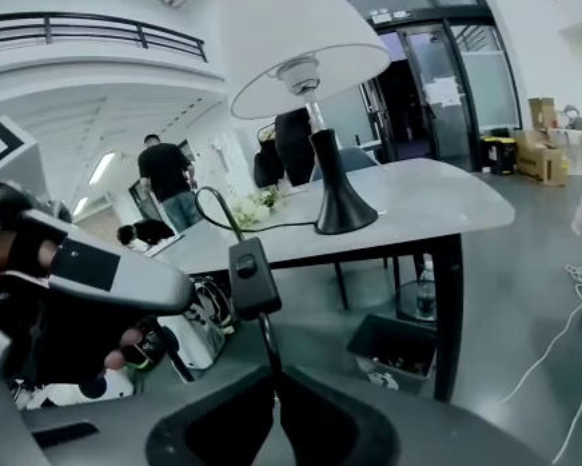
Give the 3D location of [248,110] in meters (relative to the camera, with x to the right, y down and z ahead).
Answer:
(-0.058, -0.180, 0.277)

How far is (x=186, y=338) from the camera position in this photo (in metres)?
0.899

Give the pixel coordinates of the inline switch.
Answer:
(252,279)

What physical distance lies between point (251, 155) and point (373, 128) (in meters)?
2.014

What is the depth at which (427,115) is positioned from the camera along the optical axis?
264.9 centimetres

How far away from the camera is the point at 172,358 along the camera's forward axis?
0.783 metres

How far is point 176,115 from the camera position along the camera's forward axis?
136.27 inches

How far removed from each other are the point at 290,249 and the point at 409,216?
168 millimetres

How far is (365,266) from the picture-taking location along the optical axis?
1425 millimetres

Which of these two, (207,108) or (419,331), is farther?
(207,108)

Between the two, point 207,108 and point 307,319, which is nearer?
point 307,319

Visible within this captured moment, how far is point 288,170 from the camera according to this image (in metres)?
1.854

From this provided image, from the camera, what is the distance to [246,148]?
3404mm

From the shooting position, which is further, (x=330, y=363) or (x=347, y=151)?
(x=347, y=151)

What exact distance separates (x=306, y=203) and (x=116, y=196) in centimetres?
655.9

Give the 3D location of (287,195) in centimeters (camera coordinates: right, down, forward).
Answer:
(-1.1, -13.3, 72.3)

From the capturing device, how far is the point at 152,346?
3.588 feet

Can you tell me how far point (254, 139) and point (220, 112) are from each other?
2.867 feet
